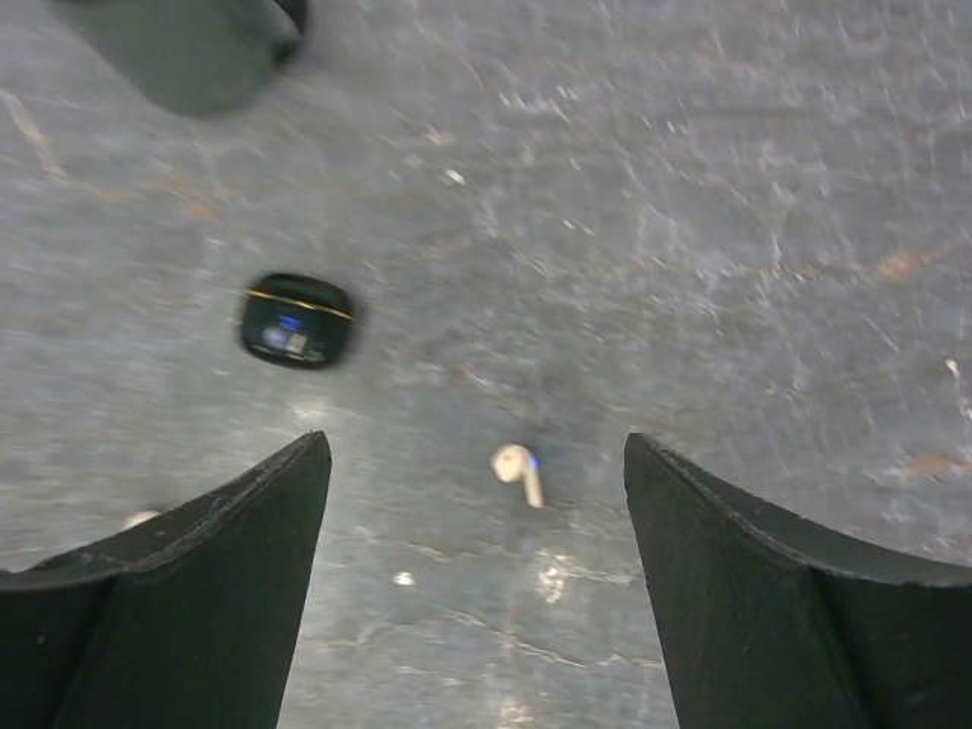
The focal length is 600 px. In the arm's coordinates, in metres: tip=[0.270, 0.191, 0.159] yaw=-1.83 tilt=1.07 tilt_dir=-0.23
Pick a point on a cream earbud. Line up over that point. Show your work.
Cream earbud: at (514, 463)
Spot straight below the gripper: (491, 467)
Gap right in the image ≈ 0.011 m
Gap up in the image ≈ 0.001 m
Image right, in the arm's axes = (cos(yaw), sin(yaw)) = (cos(-1.83), sin(-1.83)) = (-0.256, -0.967)
Image up, in the arm's axes = (-sin(yaw), cos(yaw)) = (0.967, -0.256)
Move = gap right × image right + gap up × image up = 0.011 × (-0.256, -0.967) + 0.001 × (0.967, -0.256) = (-0.002, -0.011) m
Goal = tip + move = (0.270, 0.191) + (-0.002, -0.011) = (0.268, 0.180) m
Distance to move = √((-0.002)² + (-0.011)²) = 0.011 m
Lined up to begin with (within 0.02 m)? 0.011 < 0.02, so yes
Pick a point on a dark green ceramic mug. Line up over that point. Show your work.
Dark green ceramic mug: at (201, 56)
Spot straight below the gripper: (491, 467)
Gap right in the image ≈ -0.132 m
Gap up in the image ≈ 0.185 m
Image right, in the arm's axes = (cos(yaw), sin(yaw)) = (cos(-1.83), sin(-1.83)) = (-0.256, -0.967)
Image up, in the arm's axes = (-sin(yaw), cos(yaw)) = (0.967, -0.256)
Move = gap right × image right + gap up × image up = -0.132 × (-0.256, -0.967) + 0.185 × (0.967, -0.256) = (0.213, 0.080) m
Goal = tip + move = (0.270, 0.191) + (0.213, 0.080) = (0.483, 0.271) m
Distance to move = √(0.213² + 0.080²) = 0.228 m
Lined up to begin with (within 0.02 m)? 0.228 ≥ 0.02, so no
